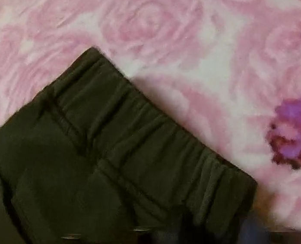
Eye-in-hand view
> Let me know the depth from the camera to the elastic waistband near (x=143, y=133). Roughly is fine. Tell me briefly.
Around 0.17 m.
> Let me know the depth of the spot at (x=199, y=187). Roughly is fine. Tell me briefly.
Around 0.15 m.
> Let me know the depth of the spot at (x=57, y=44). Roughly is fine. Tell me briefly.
Around 0.35 m.
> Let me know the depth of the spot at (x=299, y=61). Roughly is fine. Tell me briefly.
Around 0.20 m.
